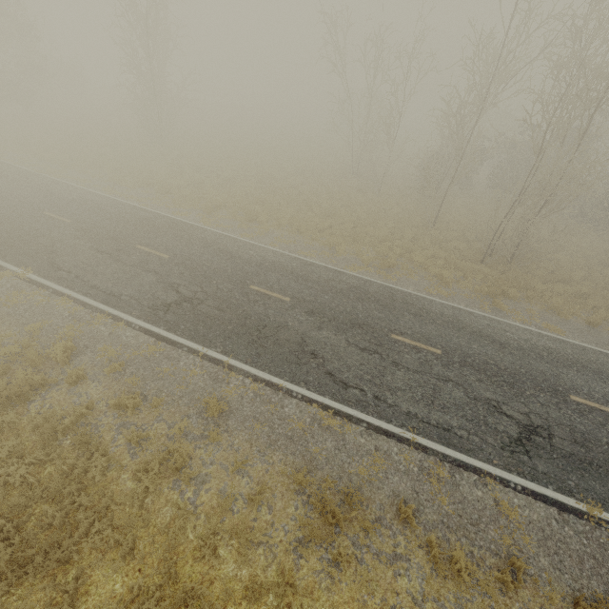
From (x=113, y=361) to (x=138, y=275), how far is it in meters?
4.24

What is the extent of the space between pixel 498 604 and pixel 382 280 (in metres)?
11.2

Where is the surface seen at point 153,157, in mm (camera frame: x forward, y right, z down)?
(24125, -11949, -11648)

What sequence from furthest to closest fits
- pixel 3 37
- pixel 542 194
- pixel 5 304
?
1. pixel 3 37
2. pixel 542 194
3. pixel 5 304

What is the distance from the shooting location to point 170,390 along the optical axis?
8539 mm

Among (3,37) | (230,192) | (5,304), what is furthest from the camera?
(3,37)

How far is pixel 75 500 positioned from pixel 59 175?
69.9ft

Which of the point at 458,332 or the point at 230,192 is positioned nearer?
the point at 458,332

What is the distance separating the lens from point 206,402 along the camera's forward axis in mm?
8375

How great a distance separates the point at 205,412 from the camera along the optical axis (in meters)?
8.15

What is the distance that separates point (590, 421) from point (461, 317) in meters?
5.05

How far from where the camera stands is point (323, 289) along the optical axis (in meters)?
12.9

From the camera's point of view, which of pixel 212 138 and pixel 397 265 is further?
pixel 212 138

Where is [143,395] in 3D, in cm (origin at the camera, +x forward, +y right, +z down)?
(832, -441, 248)

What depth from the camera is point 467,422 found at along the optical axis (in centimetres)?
868

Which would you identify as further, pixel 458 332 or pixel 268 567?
pixel 458 332

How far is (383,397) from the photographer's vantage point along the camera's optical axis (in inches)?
354

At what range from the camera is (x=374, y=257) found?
16.2 m

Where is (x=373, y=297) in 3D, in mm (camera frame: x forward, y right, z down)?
(12977, 2940, -304)

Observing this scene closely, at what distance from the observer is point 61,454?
23.1ft
